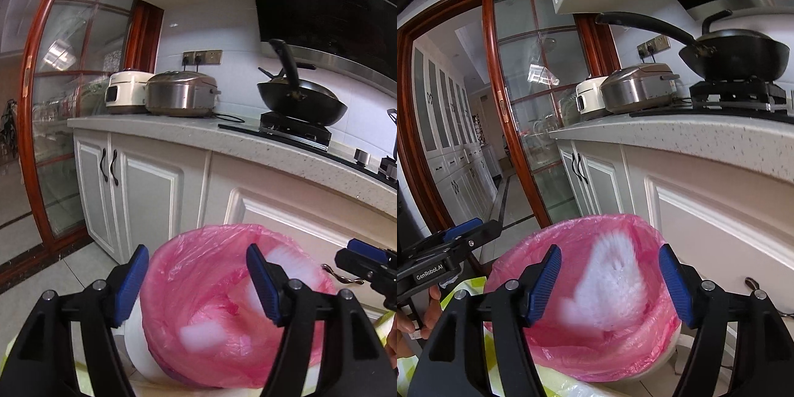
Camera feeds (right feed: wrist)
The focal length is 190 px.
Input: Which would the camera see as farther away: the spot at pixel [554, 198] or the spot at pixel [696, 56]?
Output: The spot at pixel [554, 198]
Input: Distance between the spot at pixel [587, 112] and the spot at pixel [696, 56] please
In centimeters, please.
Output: Approximately 73.3 cm
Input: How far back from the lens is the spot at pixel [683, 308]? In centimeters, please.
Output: Approximately 7.0 cm
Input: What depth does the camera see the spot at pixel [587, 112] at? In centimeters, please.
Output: Approximately 93.5 cm
